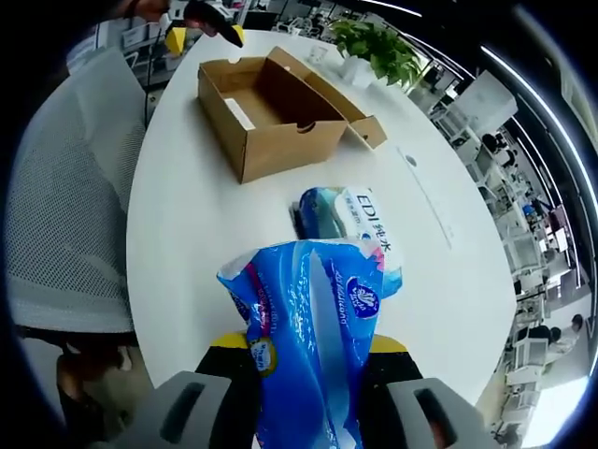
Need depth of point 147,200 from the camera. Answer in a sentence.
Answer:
By my estimate, point 147,200 is 0.190 metres from the camera.
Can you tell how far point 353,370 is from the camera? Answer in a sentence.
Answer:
Along the camera's viewing axis, point 353,370 is 0.067 metres out.
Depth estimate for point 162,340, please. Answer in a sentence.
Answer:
In this image, the depth of point 162,340 is roughly 0.144 metres.
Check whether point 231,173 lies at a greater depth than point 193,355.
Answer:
Yes.
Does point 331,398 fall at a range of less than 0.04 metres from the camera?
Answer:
No.
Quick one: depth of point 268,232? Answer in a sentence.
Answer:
Relative to the camera, point 268,232 sits at a depth of 0.235 metres.
